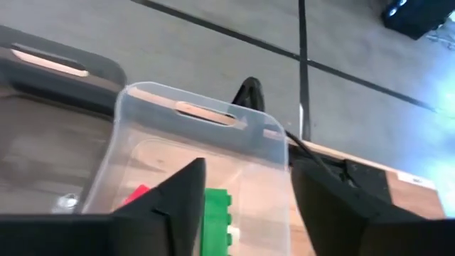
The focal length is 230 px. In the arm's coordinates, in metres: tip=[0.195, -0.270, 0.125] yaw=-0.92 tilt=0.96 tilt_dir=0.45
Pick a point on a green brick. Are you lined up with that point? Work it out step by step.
Green brick: pixel (217, 209)
Spot straight below the gripper: (206, 215)
Gap right in the picture ≈ 0.009 m
Gap up in the picture ≈ 0.006 m
Picture right, in the arm's axes = (cos(yaw), sin(yaw)) = (cos(-0.92), sin(-0.92)) = (0.606, -0.796)
Picture up, in the arm's axes = (-sin(yaw), cos(yaw)) = (0.796, 0.606)
Move = gap right * picture right + gap up * picture up = 0.009 * (0.606, -0.796) + 0.006 * (0.796, 0.606) = (0.010, -0.004) m
Target = tip + move = (0.195, -0.270) + (0.010, -0.004) = (0.205, -0.274) m
Length of the move = sqrt(0.010^2 + (-0.004)^2) = 0.011 m
Lined up (within 0.02 m)? 0.011 < 0.02, so yes
